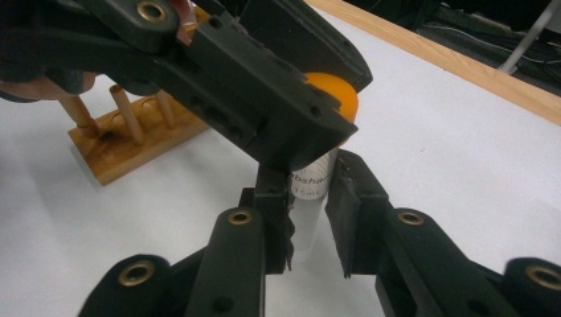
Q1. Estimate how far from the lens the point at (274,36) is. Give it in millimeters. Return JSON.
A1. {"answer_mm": 69}

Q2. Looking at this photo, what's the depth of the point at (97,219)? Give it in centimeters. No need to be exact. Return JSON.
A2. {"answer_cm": 22}

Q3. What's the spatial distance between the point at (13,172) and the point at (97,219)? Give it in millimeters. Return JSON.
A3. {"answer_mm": 98}

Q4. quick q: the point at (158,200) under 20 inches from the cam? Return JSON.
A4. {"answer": true}

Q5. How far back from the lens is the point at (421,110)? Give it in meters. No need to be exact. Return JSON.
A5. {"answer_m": 0.32}

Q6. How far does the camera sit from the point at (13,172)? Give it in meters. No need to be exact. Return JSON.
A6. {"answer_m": 0.25}

